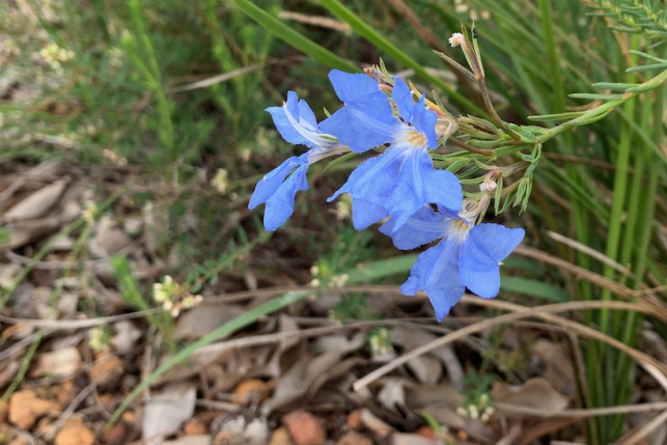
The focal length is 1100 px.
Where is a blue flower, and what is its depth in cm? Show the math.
Location: (400, 156)
Endpoints: (353, 75), (415, 210)
Span in pixels = sqrt((415 - 353)^2 + (210 - 75)^2) = 149 px
Actual span ≈ 4.0 cm
Distance from the camera = focal length * actual span / span in pixels = 1100 * 4.0 / 149 = 29.5 cm
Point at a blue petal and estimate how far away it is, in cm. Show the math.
Location: (438, 276)
Endpoints: (435, 314), (443, 240)
Span in pixels = sqrt((443 - 435)^2 + (314 - 240)^2) = 74 px
Actual span ≈ 2.2 cm
Distance from the camera = focal length * actual span / span in pixels = 1100 * 2.2 / 74 = 32.7 cm
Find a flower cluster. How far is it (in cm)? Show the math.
Location: (394, 184)
Endpoints: (290, 92), (498, 281)
Span in pixels = sqrt((498 - 290)^2 + (281 - 92)^2) = 281 px
Actual span ≈ 7.8 cm
Distance from the camera = focal length * actual span / span in pixels = 1100 * 7.8 / 281 = 30.5 cm
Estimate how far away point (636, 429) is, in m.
0.513
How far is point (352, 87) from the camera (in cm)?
29.8
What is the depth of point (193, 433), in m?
0.579
